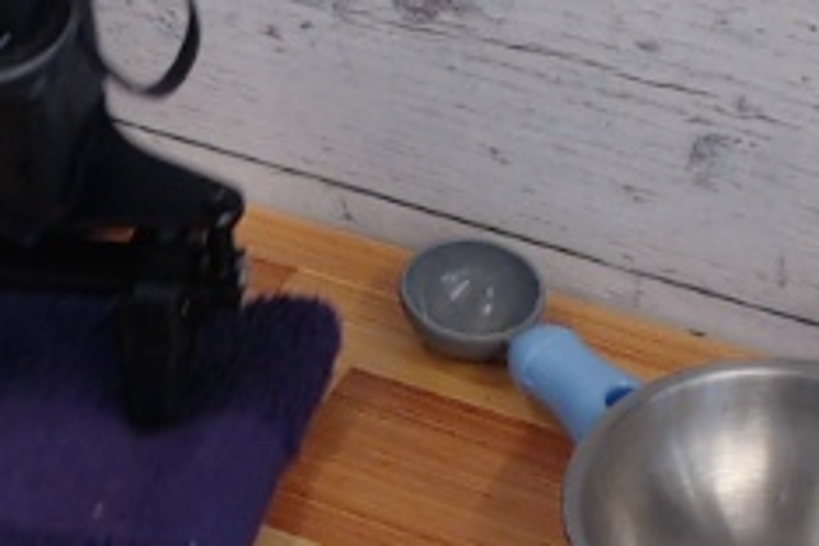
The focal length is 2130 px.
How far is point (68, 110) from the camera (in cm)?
46.3
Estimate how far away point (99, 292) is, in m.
0.49
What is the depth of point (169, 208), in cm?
46.8
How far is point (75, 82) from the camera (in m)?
0.47
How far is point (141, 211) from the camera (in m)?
0.47
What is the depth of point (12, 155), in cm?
45.3
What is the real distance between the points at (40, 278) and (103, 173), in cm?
3.0
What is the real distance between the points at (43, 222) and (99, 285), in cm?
2.6
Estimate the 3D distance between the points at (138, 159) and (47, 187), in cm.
2.8
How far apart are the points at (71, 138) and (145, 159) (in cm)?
1.9
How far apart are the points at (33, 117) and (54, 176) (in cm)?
1.7
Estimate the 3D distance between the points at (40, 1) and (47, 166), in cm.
3.6
